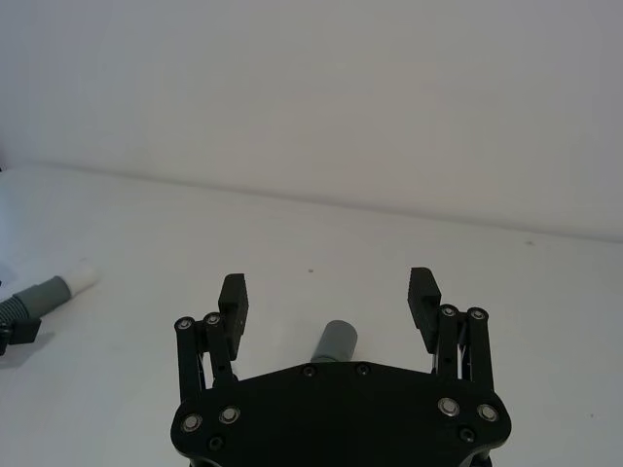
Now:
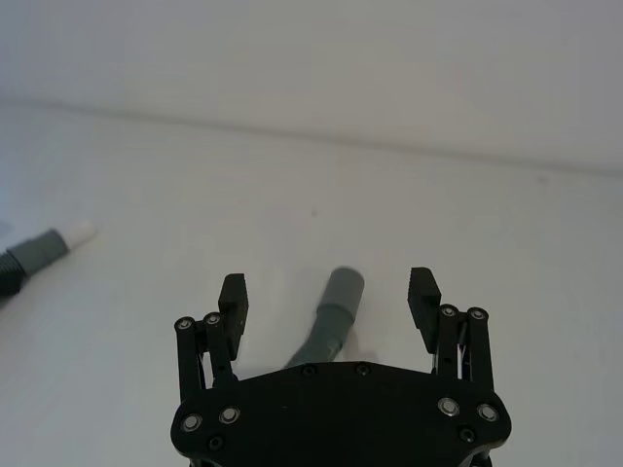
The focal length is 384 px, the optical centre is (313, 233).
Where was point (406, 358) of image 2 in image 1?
hidden
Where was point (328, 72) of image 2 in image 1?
[327, 140]
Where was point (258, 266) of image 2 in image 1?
[255, 317]
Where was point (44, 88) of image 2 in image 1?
[63, 145]
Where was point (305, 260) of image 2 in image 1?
[300, 313]
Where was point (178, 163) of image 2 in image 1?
[183, 218]
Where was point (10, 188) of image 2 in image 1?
[21, 235]
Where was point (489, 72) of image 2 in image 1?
[473, 144]
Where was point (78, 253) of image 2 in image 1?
[81, 299]
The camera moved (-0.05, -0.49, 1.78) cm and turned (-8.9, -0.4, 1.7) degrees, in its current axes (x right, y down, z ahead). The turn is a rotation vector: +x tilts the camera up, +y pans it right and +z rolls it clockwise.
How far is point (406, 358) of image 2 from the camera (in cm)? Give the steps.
Match in image 1: hidden, so can't triangulate
Depth by eye ~ 25.6 cm
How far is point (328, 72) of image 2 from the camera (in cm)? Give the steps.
Match in image 1: (327, 140)
Lens distortion: small
Corrected for the turn = (327, 140) rotated by (8.9, 0.4, -1.7) degrees = (327, 73)
Disparity in x = 327 - 328 = -1 px, too small to triangulate
Depth by eye ~ 41.7 cm
